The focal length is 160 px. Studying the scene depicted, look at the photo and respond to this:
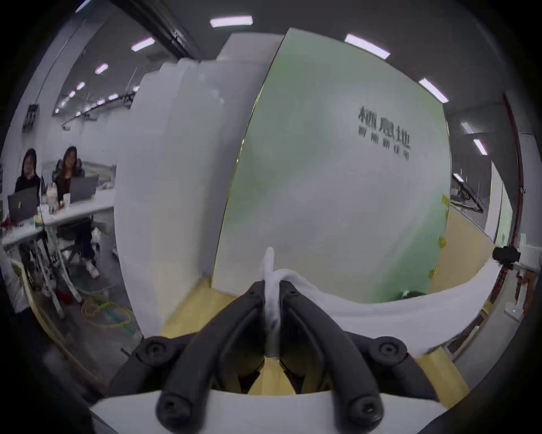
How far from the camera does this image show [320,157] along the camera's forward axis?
53.5cm

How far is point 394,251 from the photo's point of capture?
0.562 m

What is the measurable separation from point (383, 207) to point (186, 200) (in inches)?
27.56

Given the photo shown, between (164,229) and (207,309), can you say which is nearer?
(164,229)

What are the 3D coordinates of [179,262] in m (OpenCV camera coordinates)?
(-0.279, 0.138, 0.427)

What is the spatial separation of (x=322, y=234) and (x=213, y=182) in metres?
0.432

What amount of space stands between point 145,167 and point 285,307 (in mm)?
334

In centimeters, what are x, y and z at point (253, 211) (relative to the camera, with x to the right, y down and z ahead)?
(-6.1, -2.0, 55.4)

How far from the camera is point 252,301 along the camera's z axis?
0.082 m

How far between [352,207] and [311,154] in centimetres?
24.7

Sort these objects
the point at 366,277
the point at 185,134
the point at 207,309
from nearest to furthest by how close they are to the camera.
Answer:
the point at 185,134, the point at 207,309, the point at 366,277

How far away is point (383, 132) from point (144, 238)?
0.907 m

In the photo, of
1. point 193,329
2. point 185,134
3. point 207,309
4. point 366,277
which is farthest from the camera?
point 366,277

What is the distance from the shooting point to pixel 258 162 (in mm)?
537

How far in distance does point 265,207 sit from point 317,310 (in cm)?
49.0

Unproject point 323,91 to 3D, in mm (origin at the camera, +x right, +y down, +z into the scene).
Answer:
(217, -521, 509)

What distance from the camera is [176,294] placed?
42.6 centimetres

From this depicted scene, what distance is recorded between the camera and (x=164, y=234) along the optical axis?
0.336 meters

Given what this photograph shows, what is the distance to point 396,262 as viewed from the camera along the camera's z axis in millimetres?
567

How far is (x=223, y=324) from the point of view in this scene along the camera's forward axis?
6.1 cm

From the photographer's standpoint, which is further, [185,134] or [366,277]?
[366,277]

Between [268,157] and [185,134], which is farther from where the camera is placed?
[268,157]

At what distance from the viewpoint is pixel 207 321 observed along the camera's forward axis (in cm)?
42.2
